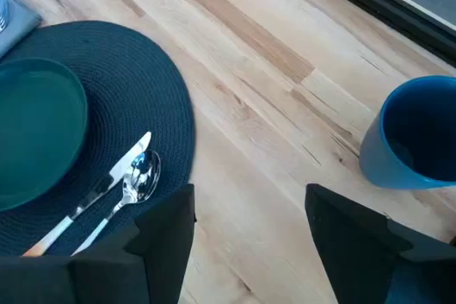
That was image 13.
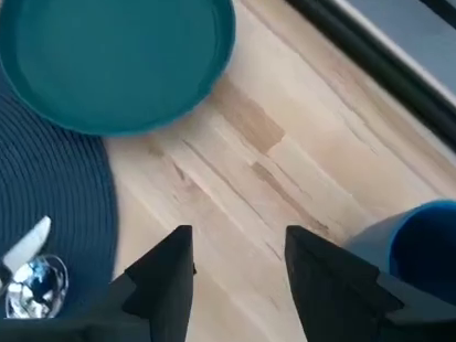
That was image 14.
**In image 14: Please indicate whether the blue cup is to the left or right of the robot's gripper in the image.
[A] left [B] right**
[B]

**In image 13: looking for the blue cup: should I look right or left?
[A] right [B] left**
[A]

